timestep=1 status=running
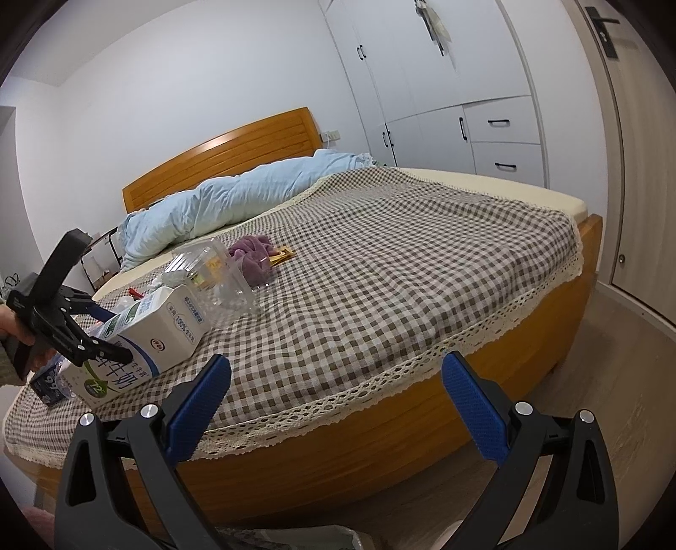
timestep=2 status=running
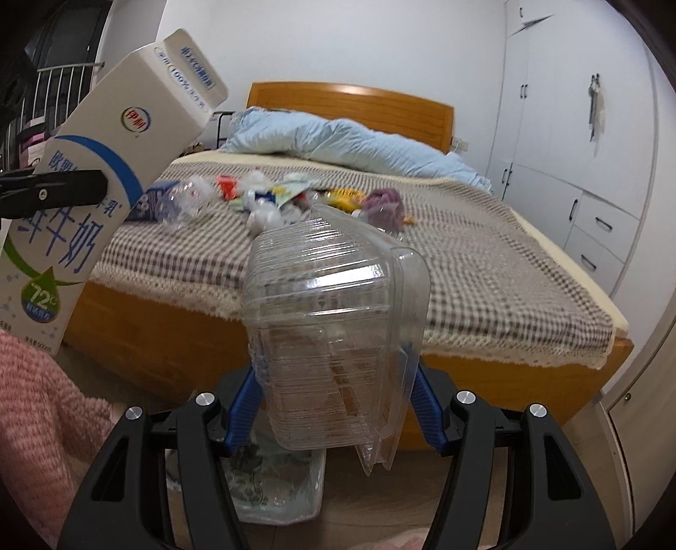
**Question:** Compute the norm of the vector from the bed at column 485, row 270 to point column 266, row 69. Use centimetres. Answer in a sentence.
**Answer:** It's about 242.1 centimeters.

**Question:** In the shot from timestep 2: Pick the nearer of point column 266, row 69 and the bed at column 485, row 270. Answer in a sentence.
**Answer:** The bed at column 485, row 270 is nearer.

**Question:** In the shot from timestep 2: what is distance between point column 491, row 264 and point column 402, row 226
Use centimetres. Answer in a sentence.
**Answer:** They're about 18.9 centimeters apart.

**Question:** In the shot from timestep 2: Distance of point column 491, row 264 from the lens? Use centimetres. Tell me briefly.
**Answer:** 39.2 centimeters or so.

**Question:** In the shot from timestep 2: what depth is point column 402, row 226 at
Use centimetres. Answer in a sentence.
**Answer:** Point column 402, row 226 sits about 49.4 centimeters away.

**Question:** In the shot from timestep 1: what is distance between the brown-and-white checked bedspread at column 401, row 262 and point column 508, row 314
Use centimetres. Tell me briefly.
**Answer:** approx 14.6 centimeters

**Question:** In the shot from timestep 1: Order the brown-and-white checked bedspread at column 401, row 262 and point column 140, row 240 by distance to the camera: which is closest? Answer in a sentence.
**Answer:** I'd say the brown-and-white checked bedspread at column 401, row 262.

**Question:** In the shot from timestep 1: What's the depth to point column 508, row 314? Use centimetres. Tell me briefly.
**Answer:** 24.0 centimeters or so.

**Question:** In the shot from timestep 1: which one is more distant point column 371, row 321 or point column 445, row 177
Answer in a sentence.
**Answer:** It would be point column 445, row 177.

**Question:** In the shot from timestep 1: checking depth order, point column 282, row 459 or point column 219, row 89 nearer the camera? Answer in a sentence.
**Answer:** That would be point column 282, row 459.

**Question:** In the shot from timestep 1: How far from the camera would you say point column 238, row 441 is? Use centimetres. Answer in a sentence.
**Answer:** The depth is 19.8 centimeters.

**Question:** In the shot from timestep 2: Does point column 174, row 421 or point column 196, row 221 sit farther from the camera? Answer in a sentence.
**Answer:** Point column 196, row 221, it's more distant.

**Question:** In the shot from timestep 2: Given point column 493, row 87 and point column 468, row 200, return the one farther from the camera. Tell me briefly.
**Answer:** Probably point column 493, row 87.

